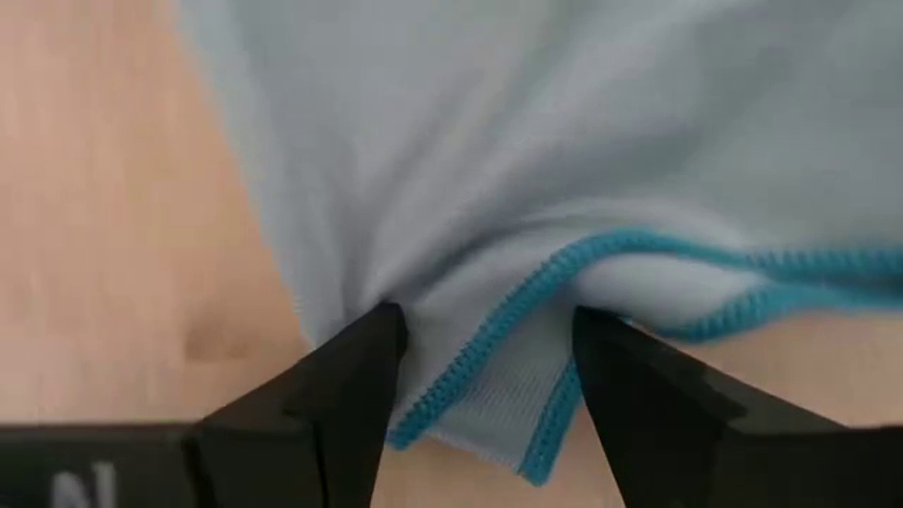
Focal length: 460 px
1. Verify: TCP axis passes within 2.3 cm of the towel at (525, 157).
nope
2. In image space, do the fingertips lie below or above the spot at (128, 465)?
above
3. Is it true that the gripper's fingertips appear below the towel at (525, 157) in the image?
yep
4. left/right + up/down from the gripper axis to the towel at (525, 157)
right 7 mm / up 40 mm
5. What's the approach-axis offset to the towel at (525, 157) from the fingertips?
about 9 mm
